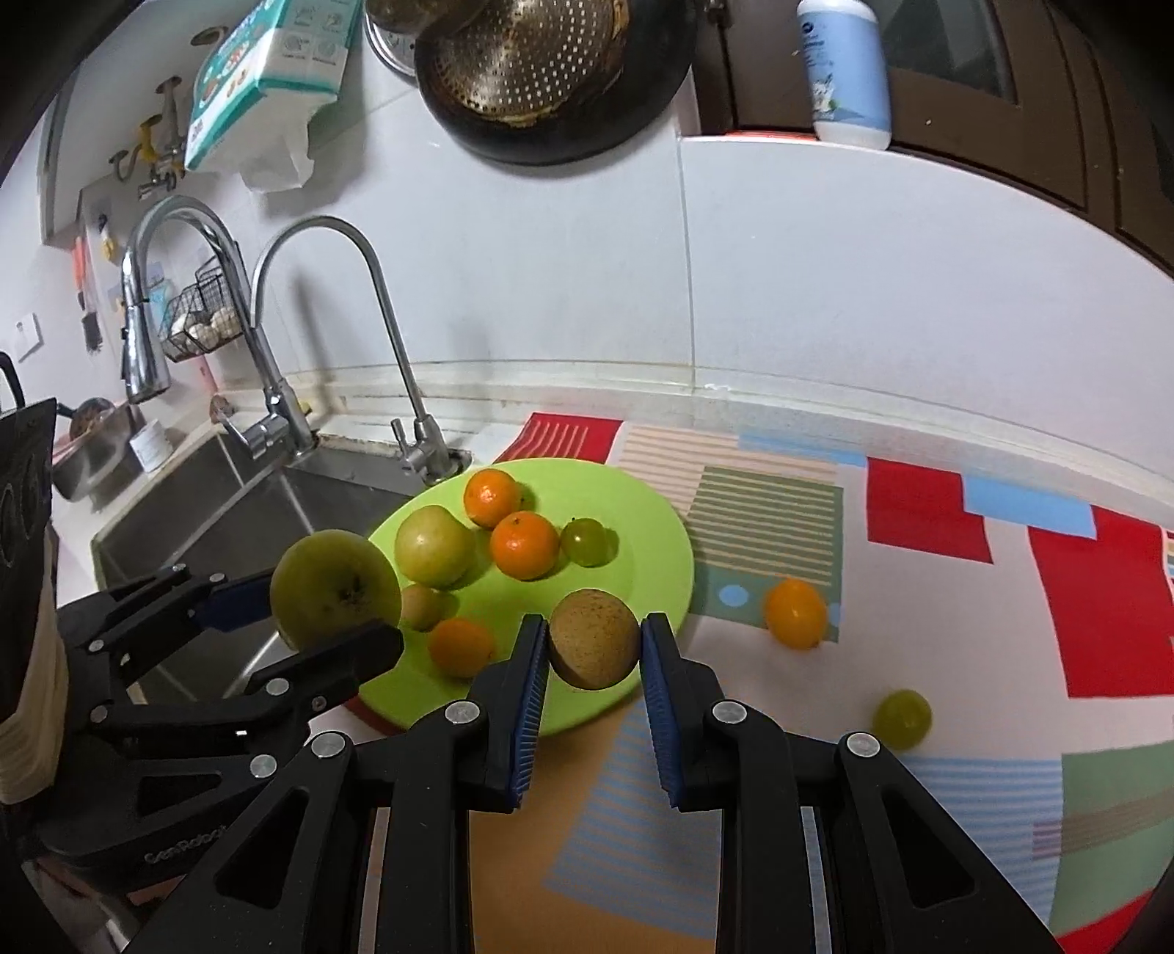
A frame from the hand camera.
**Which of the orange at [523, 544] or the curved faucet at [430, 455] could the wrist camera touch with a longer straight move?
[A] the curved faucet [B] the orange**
A

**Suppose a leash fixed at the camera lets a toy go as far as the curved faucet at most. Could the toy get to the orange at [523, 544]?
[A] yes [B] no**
A

